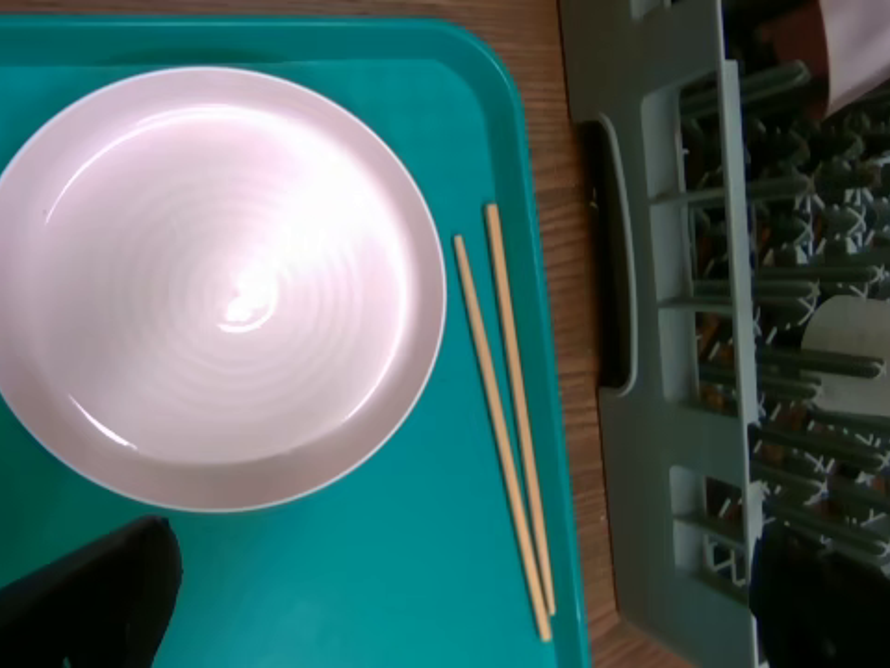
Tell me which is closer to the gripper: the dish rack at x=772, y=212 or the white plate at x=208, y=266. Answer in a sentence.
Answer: Of the white plate at x=208, y=266 and the dish rack at x=772, y=212, the fingertips are closer to the white plate.
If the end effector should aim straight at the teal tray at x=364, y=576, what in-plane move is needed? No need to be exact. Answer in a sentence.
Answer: Aiming the tool tip at the teal tray without moving forward requires 2 in left and 7 in down.
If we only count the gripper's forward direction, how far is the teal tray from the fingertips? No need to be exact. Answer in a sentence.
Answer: The approach depth from the fingertips to the teal tray is about 6 in.
